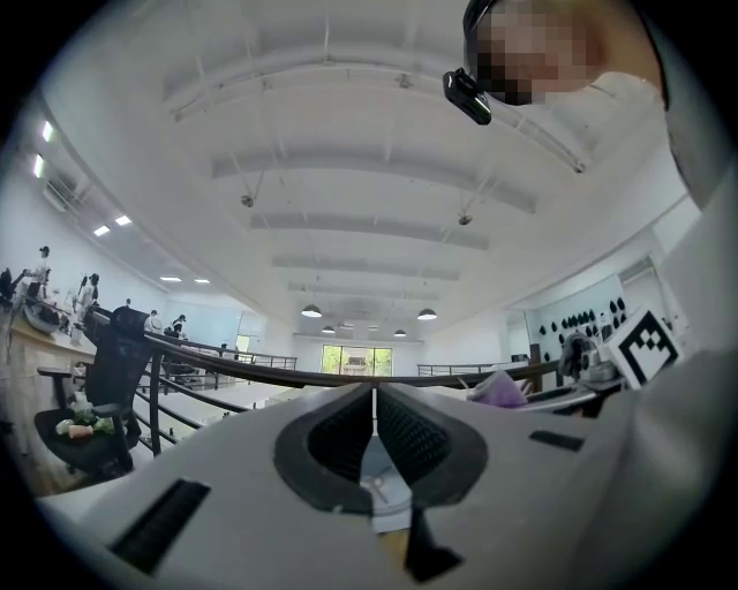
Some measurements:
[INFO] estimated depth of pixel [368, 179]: 2.55m.
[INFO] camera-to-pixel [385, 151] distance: 2.05m.
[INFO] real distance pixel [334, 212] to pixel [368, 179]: 1.01m.
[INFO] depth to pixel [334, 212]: 3.25m.
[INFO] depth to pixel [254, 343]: 5.13m.
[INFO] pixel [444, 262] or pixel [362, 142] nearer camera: Pixel [362, 142].
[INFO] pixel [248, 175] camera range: 2.21m.
